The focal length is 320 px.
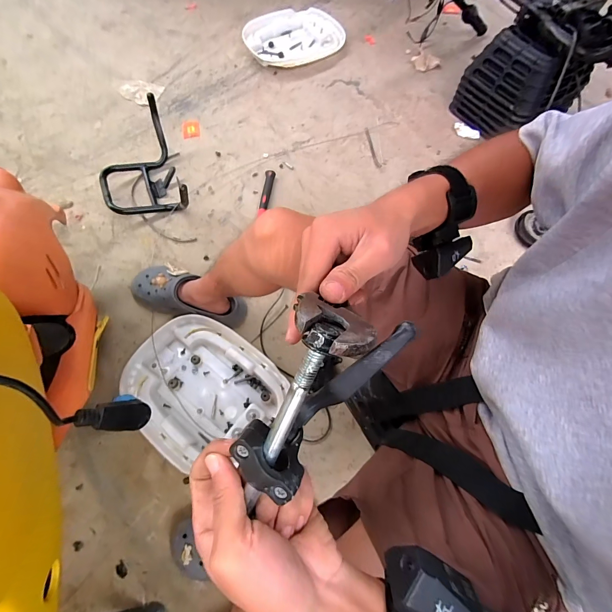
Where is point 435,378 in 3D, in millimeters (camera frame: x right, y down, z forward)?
(162, 90, 396)

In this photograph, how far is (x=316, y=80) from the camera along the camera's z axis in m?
1.079

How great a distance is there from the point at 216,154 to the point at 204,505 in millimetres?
961

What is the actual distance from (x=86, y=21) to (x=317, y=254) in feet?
5.464

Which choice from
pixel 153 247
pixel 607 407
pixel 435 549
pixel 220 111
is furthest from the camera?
pixel 220 111

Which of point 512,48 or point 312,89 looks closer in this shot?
point 512,48

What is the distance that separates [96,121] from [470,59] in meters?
1.309

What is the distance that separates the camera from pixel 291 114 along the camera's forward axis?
1.034 meters

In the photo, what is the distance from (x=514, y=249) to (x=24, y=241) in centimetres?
102.9

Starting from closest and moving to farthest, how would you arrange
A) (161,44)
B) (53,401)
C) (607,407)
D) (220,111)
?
(607,407) → (53,401) → (220,111) → (161,44)

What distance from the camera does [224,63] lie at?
1.108 metres

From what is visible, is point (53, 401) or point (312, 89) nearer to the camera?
point (53, 401)

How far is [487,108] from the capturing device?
3.121 feet

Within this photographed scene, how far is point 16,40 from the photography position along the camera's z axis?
111.8 cm

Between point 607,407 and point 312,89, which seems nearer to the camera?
point 607,407

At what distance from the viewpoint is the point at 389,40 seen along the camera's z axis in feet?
3.951

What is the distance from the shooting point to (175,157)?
3.077 feet

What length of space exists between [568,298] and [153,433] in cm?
69.4

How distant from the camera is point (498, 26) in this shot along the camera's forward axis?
1216 mm

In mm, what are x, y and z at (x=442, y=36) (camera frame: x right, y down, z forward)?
(520, -1026, 1210)

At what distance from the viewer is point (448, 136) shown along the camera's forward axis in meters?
1.015

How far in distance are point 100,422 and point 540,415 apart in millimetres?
398

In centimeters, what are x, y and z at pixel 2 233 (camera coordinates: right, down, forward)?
(-41.3, -9.9, 43.4)
